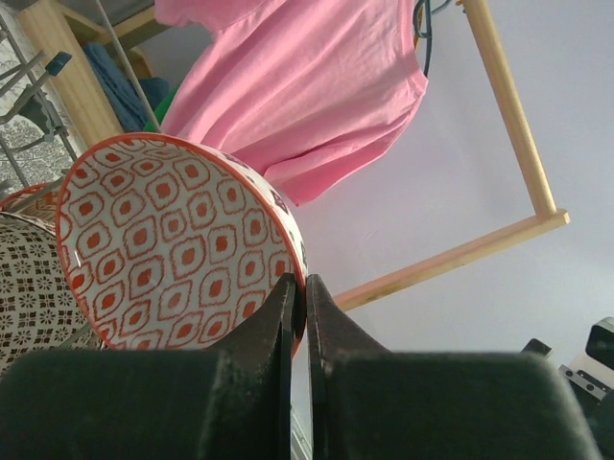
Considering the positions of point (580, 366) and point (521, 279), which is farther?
point (521, 279)

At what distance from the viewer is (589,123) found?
26.21 inches

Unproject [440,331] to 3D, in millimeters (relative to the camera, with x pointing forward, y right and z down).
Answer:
(755, 267, 196)

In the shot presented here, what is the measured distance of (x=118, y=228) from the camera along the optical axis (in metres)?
0.170

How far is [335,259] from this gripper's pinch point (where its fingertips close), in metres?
0.585

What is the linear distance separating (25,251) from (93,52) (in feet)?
1.203

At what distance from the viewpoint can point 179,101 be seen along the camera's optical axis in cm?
44.2

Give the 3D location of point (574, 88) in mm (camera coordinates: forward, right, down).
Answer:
(656, 472, -261)

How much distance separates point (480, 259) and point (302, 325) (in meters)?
0.521

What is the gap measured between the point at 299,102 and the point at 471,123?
320mm

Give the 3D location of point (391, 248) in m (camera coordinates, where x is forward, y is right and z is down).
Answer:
(0.720, 0.159, 0.027)

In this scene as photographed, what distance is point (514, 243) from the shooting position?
0.568m

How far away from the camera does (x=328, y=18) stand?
0.461 metres

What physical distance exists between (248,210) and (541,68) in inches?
28.19

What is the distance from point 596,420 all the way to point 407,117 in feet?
1.604

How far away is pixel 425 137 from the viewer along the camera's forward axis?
0.675 meters

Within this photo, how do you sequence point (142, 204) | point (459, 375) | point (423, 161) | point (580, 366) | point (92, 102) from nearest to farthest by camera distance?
point (459, 375) < point (142, 204) < point (580, 366) < point (92, 102) < point (423, 161)

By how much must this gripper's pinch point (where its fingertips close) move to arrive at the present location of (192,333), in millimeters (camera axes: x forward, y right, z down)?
(25, -51, 28)

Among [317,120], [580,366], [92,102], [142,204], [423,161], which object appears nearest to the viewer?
[142,204]

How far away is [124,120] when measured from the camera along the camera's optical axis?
0.483 meters

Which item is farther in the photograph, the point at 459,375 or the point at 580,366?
the point at 580,366

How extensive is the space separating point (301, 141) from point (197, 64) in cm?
24.1

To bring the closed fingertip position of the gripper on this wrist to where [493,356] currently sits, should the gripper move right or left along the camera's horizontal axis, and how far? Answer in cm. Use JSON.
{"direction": "right", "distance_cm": 2.1}

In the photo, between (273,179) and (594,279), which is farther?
(594,279)

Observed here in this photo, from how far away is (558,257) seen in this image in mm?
714

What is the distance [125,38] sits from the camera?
0.538 metres

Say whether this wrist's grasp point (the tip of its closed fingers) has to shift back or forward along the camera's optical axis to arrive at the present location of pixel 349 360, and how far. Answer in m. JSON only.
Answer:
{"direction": "back", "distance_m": 0.115}
